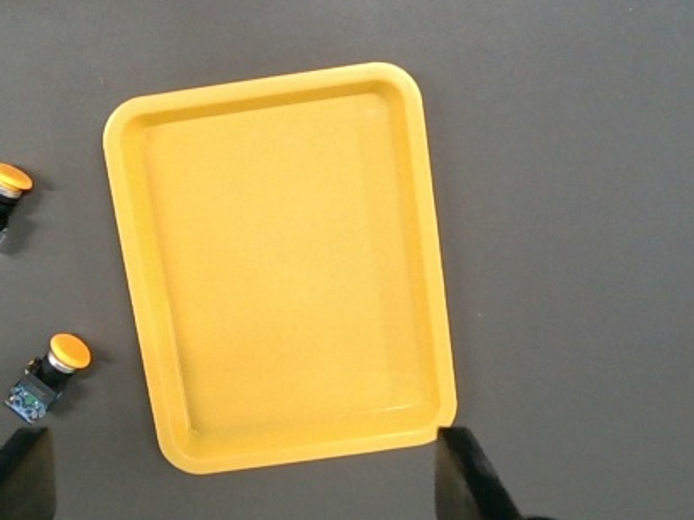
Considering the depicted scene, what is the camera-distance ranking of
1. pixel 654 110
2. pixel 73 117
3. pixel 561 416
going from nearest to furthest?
pixel 73 117
pixel 654 110
pixel 561 416

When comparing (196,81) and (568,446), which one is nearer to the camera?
(196,81)

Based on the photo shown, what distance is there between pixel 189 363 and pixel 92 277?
0.386 feet

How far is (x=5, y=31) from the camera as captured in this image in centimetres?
51.8

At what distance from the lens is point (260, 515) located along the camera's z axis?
627mm

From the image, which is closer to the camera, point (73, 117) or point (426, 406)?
point (73, 117)

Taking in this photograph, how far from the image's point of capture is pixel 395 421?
604 mm

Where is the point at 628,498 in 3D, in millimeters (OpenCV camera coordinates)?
(261, 222, 655)

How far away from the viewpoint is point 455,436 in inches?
5.80

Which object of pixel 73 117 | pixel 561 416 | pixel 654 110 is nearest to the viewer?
pixel 73 117

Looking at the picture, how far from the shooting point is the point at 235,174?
1.831 feet

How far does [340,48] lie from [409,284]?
0.703ft

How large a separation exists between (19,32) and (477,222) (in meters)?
0.428

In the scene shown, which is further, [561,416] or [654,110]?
[561,416]

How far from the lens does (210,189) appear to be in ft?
1.834

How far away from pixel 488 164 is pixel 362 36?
0.510 ft

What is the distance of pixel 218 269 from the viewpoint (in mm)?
574

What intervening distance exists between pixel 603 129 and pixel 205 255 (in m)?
0.362

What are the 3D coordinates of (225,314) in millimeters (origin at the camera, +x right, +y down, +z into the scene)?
(-110, 49, 582)

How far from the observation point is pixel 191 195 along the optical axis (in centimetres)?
55.8

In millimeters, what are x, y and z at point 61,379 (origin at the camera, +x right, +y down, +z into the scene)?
(-252, 106, 560)

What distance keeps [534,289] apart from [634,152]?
0.477ft

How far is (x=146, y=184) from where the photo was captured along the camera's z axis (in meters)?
0.551
